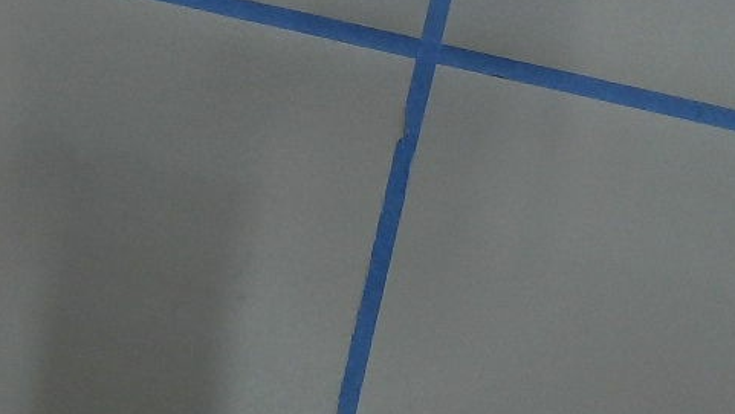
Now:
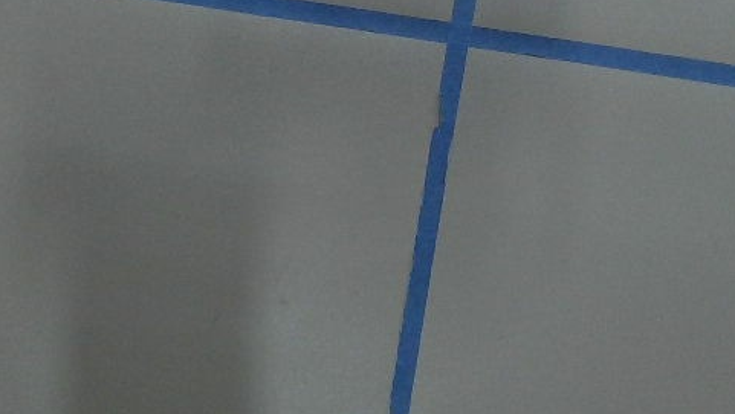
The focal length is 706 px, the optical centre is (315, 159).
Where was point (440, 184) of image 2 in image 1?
[401, 193]
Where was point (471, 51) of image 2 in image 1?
[438, 67]
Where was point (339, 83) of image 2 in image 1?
[310, 89]
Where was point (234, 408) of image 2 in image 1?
[186, 399]
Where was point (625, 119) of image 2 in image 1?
[582, 144]
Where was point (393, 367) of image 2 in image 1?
[344, 368]
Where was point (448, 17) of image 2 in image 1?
[419, 33]
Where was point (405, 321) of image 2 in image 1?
[358, 324]
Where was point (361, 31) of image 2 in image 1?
[334, 41]
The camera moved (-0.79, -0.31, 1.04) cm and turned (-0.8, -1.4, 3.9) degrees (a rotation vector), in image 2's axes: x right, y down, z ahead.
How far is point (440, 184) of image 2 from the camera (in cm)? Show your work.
Same point in image 1: (401, 193)
Lens distortion: small
With the camera's turn undone = (401, 193) rotated by (0.8, 1.4, -3.9) degrees = (420, 177)
Shift in x = 420 - 440 = -20 px
Pixels from centre = 420 - 315 = 105 px
Depth = (focal length * move right - pixels from centre * move ahead) / shift = (706 * (-0.79) - 105 * 1.04) / (-20) = (-557.74 - 109.2) / (-20) = -666.94 / (-20) = 33.3 cm
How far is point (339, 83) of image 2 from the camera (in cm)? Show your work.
Same point in image 1: (310, 89)
Lens distortion: small
With the camera's turn undone = (310, 89) rotated by (0.8, 1.4, -3.9) degrees = (322, 79)
Shift in x = 322 - 339 = -17 px
Pixels from centre = 322 - 315 = 7 px
Depth = (focal length * move right - pixels from centre * move ahead) / shift = (706 * (-0.79) - 7 * 1.04) / (-17) = (-557.74 - 7.28) / (-17) = -565.02 / (-17) = 33.2 cm
